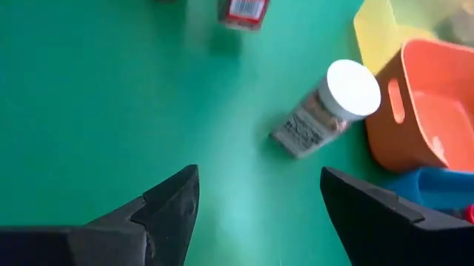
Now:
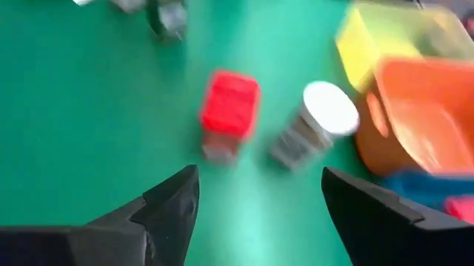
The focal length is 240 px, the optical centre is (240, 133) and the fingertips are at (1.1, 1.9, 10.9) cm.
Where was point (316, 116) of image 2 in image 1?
[337, 97]
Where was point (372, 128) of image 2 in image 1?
[388, 117]
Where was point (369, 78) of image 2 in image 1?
[392, 60]
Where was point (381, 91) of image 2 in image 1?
[405, 74]
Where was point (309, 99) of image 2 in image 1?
[332, 78]
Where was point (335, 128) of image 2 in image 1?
[358, 110]
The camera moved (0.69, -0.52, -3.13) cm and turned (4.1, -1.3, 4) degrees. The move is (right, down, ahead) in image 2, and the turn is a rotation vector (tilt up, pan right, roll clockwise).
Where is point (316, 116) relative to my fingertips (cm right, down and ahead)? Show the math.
In image 1: (337, 97)
Lens distortion: small
Without the rotation = (337, 97) rotated by (-4.1, 1.3, -4) degrees = (340, 107)
Disparity in x = 340 - 316 = 24 px
Pixels from centre = 340 - 240 = 100 px
Depth = (focal length * move right - pixels from centre * move ahead) / disparity = (240 * 0.69 - 100 * (-3.13)) / 24 = (165.6 - (-313)) / 24 = 478.6 / 24 = 19.9 cm
Right of the camera = (x - centre x) * depth / focal length = (316 - 240) * 19.9 / 240 = 6.3 cm
Down from the camera = (y - centre y) * depth / focal length = (116 - 133) * 19.9 / 240 = -1.4 cm
Offset = (right, down, depth) - fingertips = (6.3, -1.4, 19.9) - (1.1, 1.9, 10.9) = (5.2, -3.3, 9.0) cm
Between the fingers? no
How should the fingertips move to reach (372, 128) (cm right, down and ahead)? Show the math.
In image 1: (388, 117)
Lens distortion: small
Without the rotation = (388, 117) rotated by (-4.1, 1.3, -4) degrees = (394, 124)
Disparity in x = 394 - 372 = 22 px
Pixels from centre = 394 - 240 = 154 px
Depth = (focal length * move right - pixels from centre * move ahead) / disparity = (240 * 0.69 - 154 * (-3.13)) / 22 = (165.6 - (-482.02)) / 22 = 647.62 / 22 = 29.4 cm
Right of the camera: about 16.3 cm
Down from the camera: about -0.6 cm
Offset = (right, down, depth) - fingertips = (16.3, -0.6, 29.4) - (1.1, 1.9, 10.9) = (15.2, -2.5, 18.5) cm
Between the fingers? no
